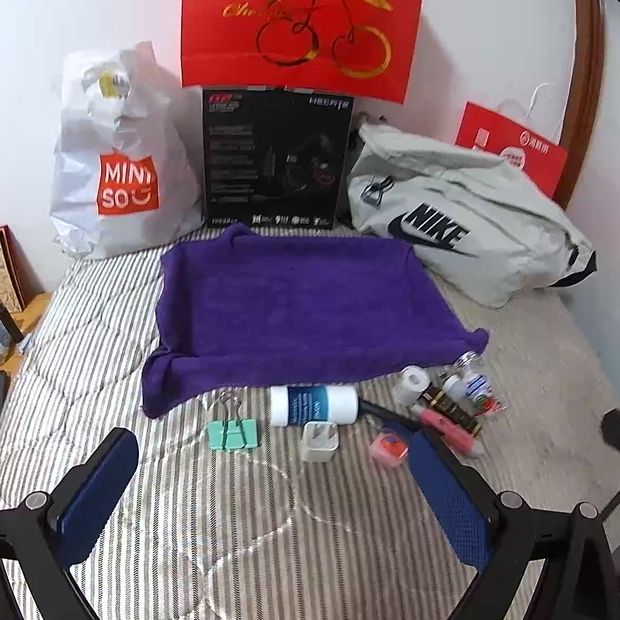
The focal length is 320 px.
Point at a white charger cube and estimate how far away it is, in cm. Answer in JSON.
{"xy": [319, 440], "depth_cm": 25.1}
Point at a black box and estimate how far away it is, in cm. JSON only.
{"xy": [276, 158], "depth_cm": 41.7}
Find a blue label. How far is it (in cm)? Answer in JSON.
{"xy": [313, 405], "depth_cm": 26.7}
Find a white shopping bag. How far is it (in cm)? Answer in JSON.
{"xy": [116, 158], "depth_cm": 32.3}
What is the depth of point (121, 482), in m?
0.089
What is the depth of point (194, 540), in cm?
21.3
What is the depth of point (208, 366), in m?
0.286
